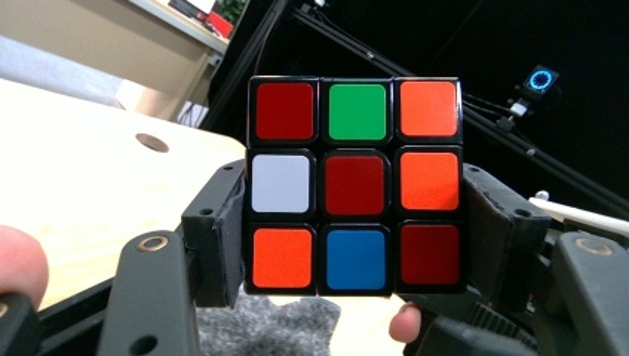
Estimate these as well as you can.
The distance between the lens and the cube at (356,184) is 9.0 cm.
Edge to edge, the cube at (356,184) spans 6.0 cm.
